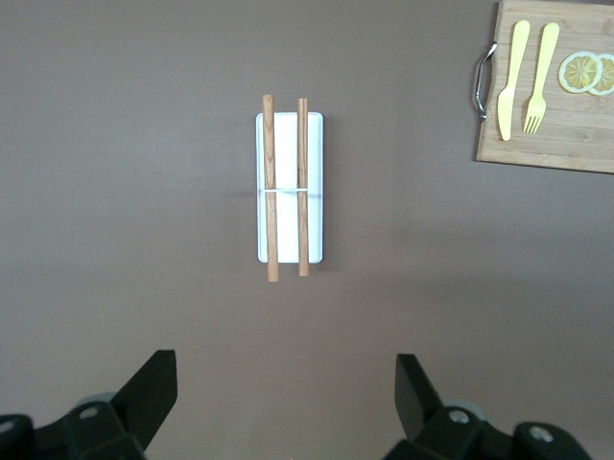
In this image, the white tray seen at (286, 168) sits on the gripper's left.
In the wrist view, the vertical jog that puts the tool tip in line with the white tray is thirteen centimetres up.
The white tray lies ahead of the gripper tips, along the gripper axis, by forty-one centimetres.
